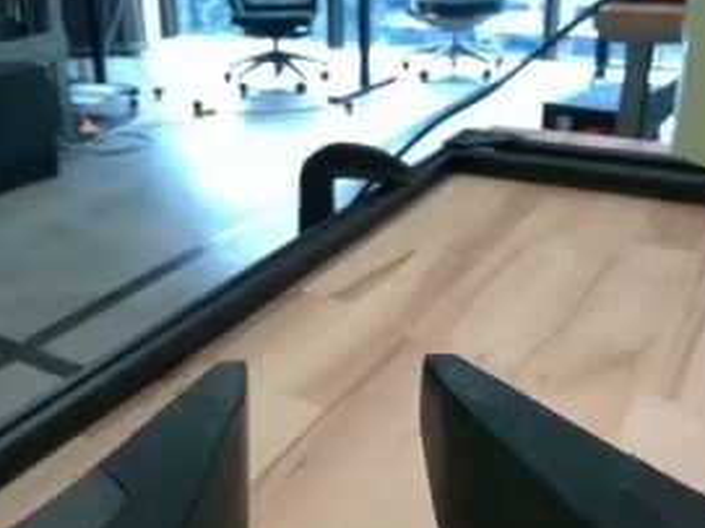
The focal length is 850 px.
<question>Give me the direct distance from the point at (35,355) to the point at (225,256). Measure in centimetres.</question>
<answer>Roughly 79.9 cm.</answer>
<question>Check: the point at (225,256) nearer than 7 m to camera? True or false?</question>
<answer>True.</answer>
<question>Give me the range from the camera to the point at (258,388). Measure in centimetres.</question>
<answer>Roughly 45.6 cm.</answer>
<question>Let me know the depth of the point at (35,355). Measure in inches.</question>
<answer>Roughly 83.2 in.</answer>
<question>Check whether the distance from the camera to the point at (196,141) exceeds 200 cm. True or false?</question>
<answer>True.</answer>
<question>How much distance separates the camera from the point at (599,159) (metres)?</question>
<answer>Roughly 0.816 m.</answer>
